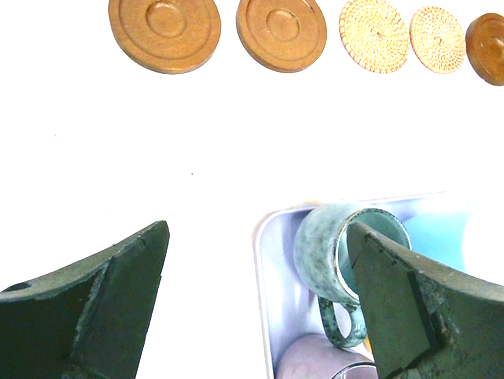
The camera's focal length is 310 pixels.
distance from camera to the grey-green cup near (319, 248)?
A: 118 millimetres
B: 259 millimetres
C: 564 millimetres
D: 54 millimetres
B
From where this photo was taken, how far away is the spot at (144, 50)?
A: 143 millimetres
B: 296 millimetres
B
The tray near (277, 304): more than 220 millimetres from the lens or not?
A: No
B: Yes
B
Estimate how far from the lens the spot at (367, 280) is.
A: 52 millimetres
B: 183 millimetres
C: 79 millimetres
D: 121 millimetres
D
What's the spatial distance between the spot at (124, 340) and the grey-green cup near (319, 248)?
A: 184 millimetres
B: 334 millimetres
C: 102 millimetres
A
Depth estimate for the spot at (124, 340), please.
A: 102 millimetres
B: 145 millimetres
A
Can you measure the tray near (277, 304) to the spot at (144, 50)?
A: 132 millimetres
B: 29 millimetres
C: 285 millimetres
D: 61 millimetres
C
